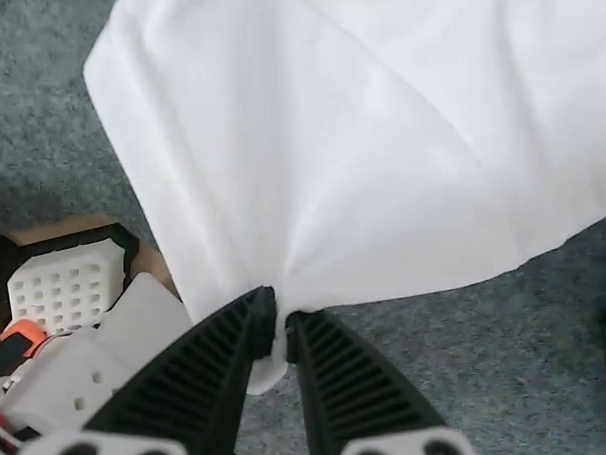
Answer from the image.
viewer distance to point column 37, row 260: 221 mm
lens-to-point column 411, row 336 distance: 227 mm
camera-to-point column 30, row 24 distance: 173 mm
